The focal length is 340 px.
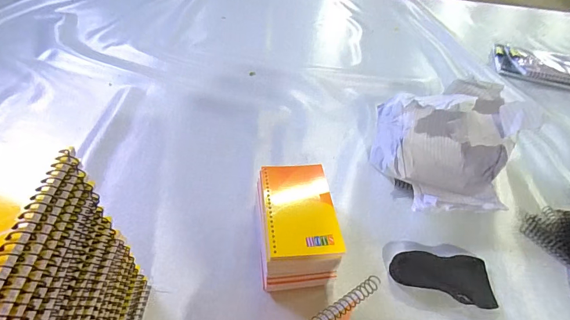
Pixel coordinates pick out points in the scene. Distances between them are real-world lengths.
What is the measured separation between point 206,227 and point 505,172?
1.540ft

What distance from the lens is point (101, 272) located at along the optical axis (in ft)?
0.879

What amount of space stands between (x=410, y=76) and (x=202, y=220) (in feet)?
1.885

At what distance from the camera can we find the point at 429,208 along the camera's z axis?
43.3 cm

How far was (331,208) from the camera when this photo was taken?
39.7cm

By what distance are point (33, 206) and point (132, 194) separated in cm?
28.6

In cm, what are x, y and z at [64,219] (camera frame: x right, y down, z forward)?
(-13.7, 3.7, 21.2)

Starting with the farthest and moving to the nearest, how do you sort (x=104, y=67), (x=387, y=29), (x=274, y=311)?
(x=387, y=29) → (x=104, y=67) → (x=274, y=311)

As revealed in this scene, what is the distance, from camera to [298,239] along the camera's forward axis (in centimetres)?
36.5

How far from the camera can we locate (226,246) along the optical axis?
1.403 ft

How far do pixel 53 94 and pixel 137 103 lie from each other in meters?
0.151

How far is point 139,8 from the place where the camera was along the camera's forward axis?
91.1cm

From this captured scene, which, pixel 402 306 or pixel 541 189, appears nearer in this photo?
pixel 402 306

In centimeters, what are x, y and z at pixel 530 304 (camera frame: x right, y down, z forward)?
(28.4, 16.7, 39.1)

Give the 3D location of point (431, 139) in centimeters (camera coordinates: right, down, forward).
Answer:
(24.5, -3.5, 56.3)

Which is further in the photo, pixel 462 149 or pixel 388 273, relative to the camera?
pixel 462 149

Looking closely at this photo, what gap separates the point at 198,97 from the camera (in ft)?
2.074

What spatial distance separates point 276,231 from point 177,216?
15.6cm

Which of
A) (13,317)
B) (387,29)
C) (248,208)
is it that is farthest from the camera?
(387,29)

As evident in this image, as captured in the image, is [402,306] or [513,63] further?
[513,63]

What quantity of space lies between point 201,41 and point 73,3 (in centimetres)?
36.6

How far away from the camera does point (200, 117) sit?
59.5 cm

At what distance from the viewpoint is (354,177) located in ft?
1.701
